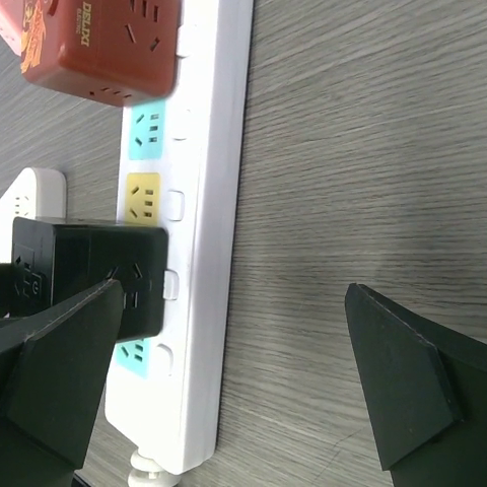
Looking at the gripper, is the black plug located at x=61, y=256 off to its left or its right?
That's left.
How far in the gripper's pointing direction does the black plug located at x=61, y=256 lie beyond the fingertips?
That'd be 2.2 cm.
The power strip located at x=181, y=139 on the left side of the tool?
Yes
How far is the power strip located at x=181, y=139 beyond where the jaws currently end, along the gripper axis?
Roughly 9.1 cm.
